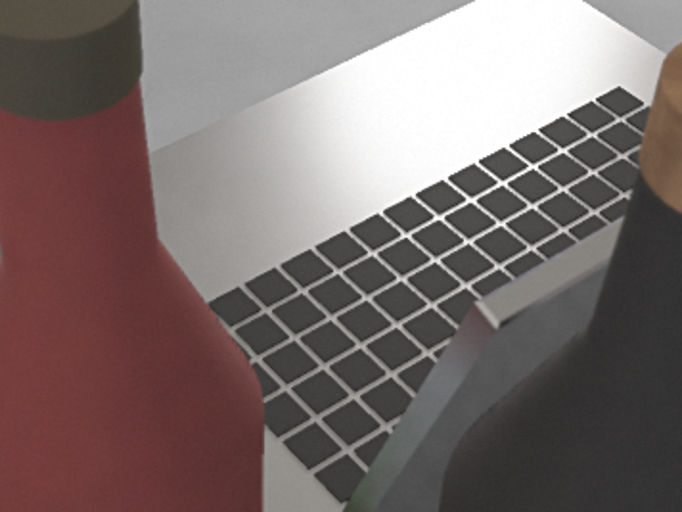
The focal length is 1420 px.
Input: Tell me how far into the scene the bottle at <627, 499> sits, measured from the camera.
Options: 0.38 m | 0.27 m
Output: 0.27 m
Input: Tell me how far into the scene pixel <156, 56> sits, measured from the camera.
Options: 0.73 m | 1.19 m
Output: 0.73 m
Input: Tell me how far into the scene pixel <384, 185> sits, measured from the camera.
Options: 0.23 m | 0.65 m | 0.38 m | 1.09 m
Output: 0.65 m
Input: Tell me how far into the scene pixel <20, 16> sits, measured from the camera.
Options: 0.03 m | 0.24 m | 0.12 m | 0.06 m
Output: 0.24 m
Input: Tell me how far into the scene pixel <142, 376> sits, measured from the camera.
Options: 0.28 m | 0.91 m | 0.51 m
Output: 0.28 m
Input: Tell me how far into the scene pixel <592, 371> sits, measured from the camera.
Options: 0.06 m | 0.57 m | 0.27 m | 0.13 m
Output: 0.27 m
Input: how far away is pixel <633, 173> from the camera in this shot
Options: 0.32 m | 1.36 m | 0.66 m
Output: 0.66 m
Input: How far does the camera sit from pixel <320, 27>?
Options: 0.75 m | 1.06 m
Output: 0.75 m
